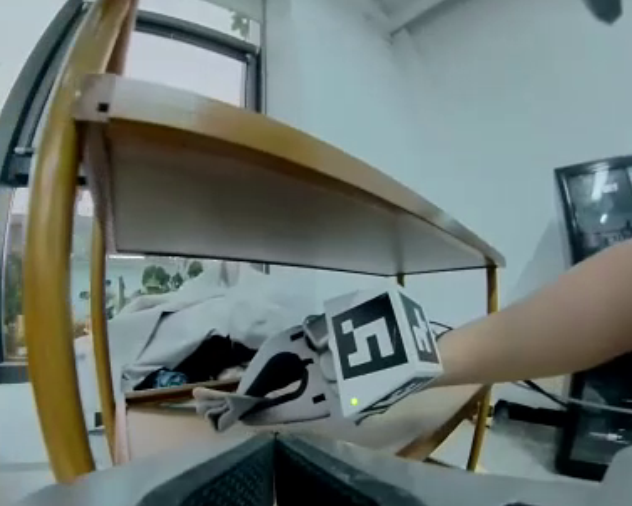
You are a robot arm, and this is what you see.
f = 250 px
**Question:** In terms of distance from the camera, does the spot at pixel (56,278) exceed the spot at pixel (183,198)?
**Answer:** no

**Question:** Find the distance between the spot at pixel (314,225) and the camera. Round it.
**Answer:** 23 cm

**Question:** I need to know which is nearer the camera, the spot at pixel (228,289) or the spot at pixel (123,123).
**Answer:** the spot at pixel (123,123)

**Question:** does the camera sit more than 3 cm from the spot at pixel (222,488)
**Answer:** yes

